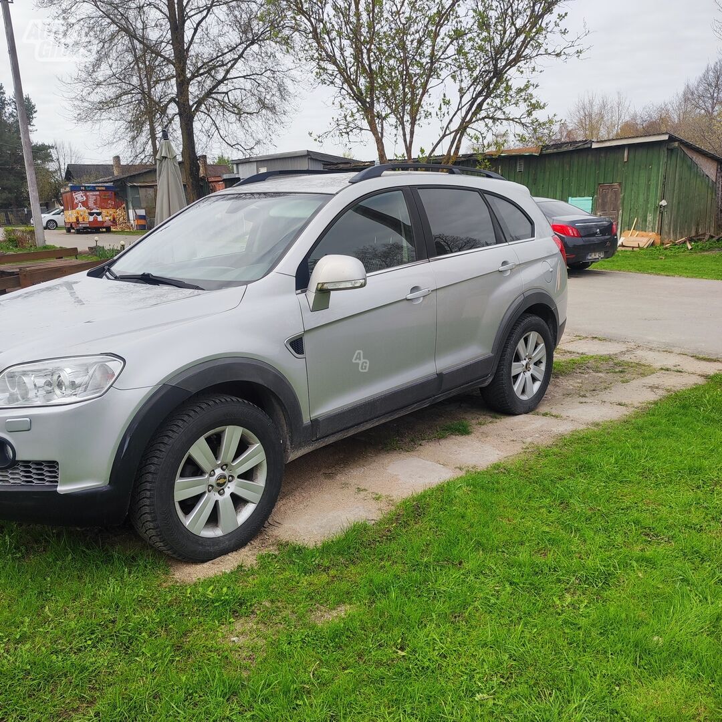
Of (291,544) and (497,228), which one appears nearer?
(291,544)

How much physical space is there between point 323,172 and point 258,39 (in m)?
20.6

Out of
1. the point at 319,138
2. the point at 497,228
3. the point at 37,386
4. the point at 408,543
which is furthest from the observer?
the point at 319,138

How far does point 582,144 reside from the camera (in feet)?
66.6

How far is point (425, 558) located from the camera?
2977mm

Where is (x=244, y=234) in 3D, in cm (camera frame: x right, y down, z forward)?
(-68, -74, 385)

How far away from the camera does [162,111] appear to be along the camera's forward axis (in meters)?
22.2

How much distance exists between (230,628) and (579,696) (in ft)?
4.26

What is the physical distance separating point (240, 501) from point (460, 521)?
1.09 m

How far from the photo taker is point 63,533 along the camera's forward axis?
3.24 metres

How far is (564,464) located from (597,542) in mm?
974

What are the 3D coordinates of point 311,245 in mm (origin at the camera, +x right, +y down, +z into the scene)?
(-263, -608, 3494)

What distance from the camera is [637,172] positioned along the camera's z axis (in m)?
19.7

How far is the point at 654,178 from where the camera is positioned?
19422 mm

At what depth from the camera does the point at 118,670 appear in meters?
2.34

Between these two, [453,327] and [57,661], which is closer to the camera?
[57,661]

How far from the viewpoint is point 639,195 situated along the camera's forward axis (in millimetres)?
19828

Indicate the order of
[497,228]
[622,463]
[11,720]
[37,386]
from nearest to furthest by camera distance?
1. [11,720]
2. [37,386]
3. [622,463]
4. [497,228]

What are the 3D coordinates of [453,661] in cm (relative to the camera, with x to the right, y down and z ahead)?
(33, 106, 234)

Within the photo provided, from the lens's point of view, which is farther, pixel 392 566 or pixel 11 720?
pixel 392 566

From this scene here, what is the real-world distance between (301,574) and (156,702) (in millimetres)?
857

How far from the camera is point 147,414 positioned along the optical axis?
2703 millimetres

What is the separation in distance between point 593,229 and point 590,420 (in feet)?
33.3
